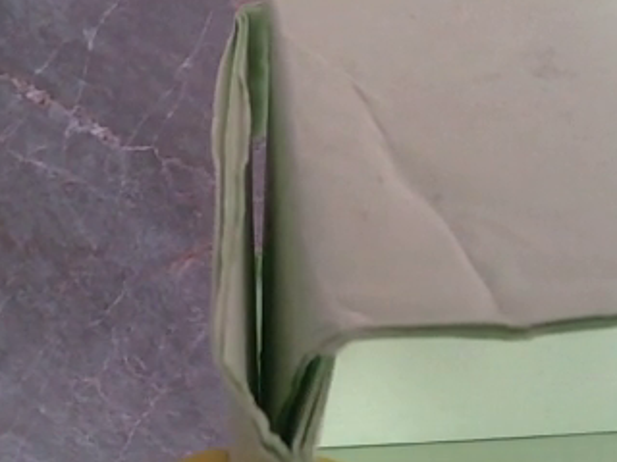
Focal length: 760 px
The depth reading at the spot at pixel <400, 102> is 0.08 metres.
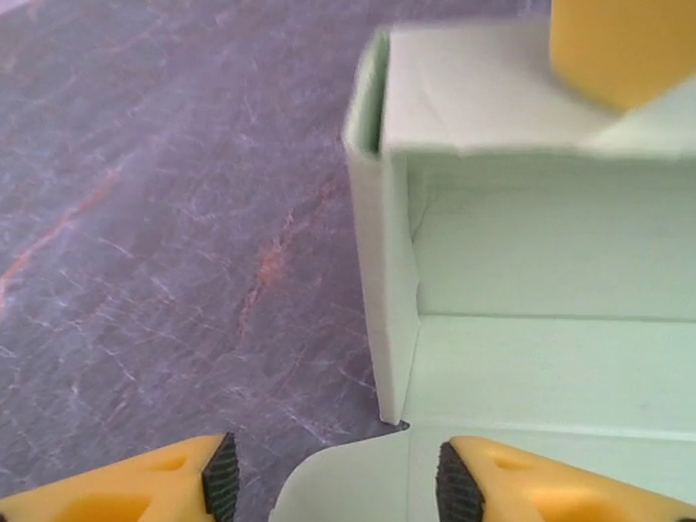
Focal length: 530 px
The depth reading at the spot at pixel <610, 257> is 0.15 metres.
